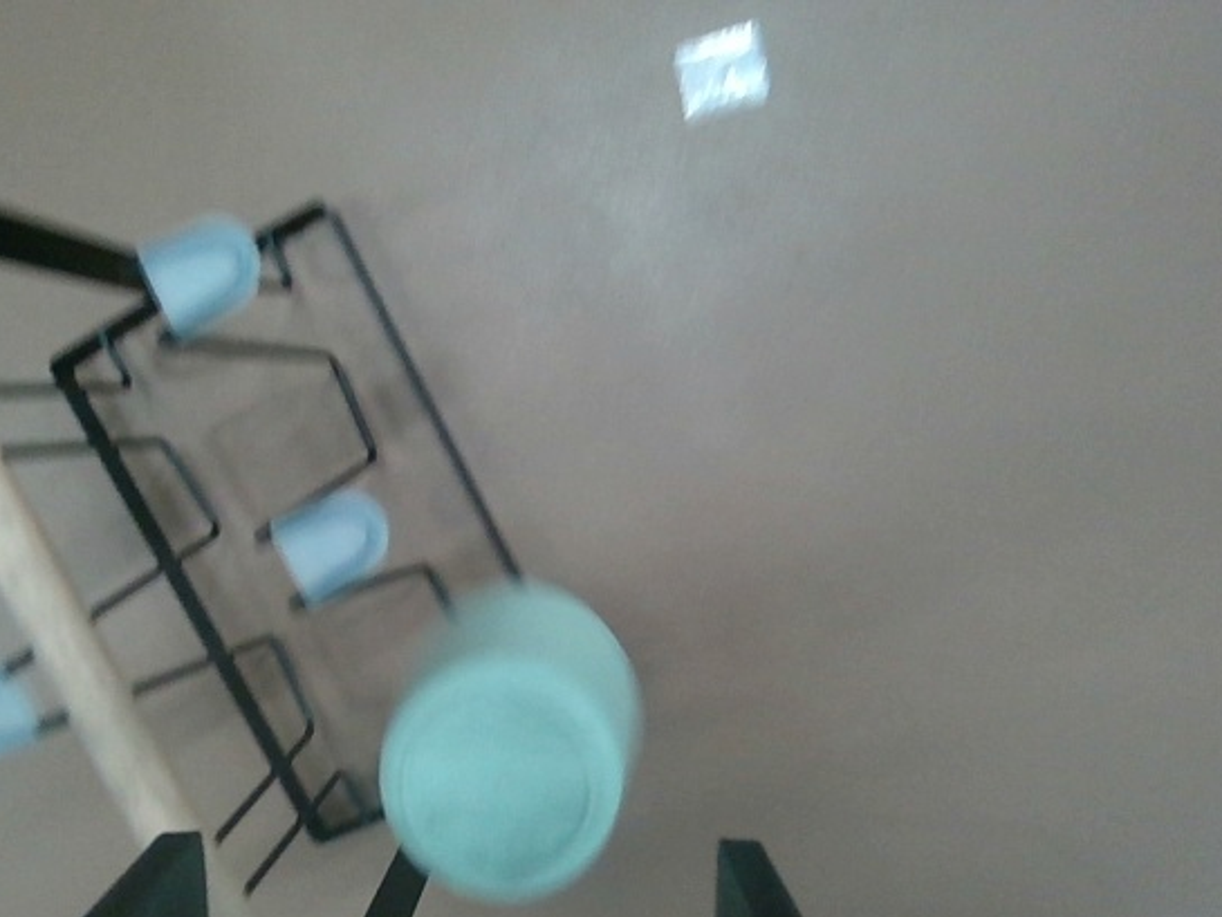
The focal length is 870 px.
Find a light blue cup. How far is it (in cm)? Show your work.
Position in the image: (512, 738)
Opposite edges: (408, 693), (623, 795)
Span in pixels = sqrt((623 - 408)^2 + (795 - 693)^2) = 238 px
Physical span: about 6.1 cm
Depth = focal length * physical span / span in pixels = 870 * 6.1 / 238 = 22.3 cm
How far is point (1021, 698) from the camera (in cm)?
33.5
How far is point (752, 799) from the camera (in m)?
0.353
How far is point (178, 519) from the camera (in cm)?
35.9
